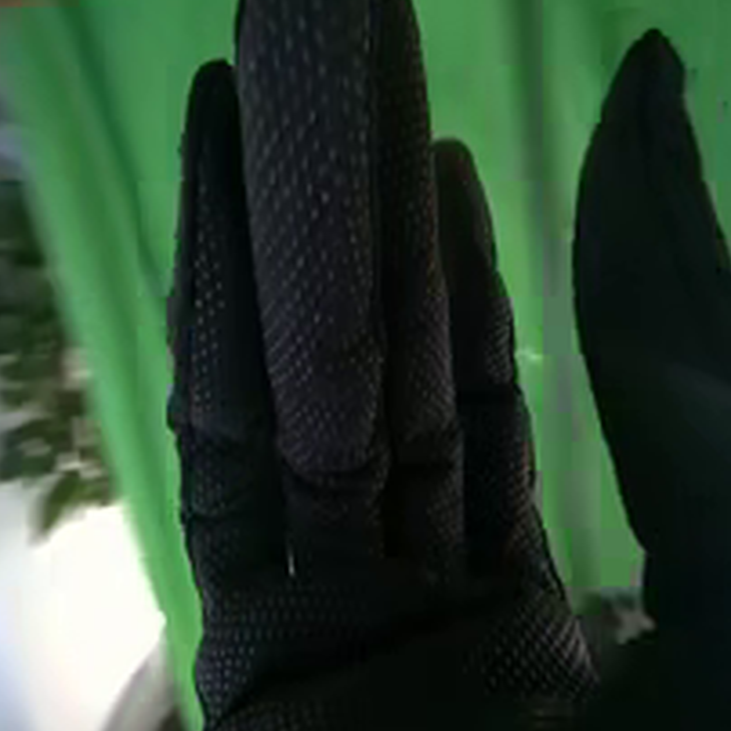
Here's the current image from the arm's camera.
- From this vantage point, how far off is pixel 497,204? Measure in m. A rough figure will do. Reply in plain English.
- Close to 1.1 m.
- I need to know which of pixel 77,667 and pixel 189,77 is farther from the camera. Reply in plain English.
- Pixel 77,667 is further.
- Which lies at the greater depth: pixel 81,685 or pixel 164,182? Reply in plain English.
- Pixel 81,685 is deeper.
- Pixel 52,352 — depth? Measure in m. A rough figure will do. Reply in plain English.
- Pixel 52,352 sits about 2.5 m away.
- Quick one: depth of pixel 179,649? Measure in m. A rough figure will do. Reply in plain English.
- I'd estimate 1.4 m.
